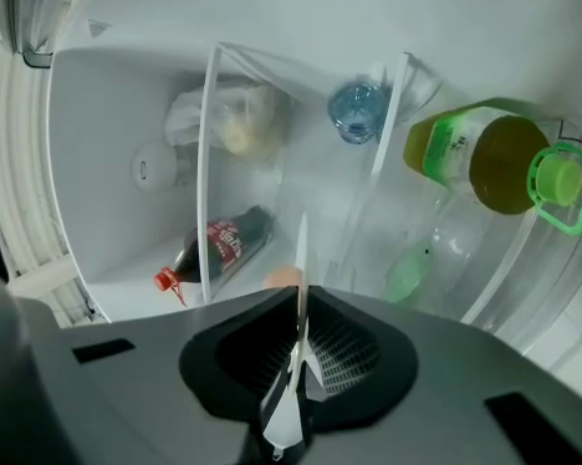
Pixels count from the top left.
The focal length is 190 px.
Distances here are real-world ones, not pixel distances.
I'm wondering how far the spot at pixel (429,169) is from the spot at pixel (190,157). 477 mm
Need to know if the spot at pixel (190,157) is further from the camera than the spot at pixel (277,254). Nope
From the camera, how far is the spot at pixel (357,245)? 482 mm
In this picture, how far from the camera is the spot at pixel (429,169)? 177 mm
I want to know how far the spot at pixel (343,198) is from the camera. 444 mm
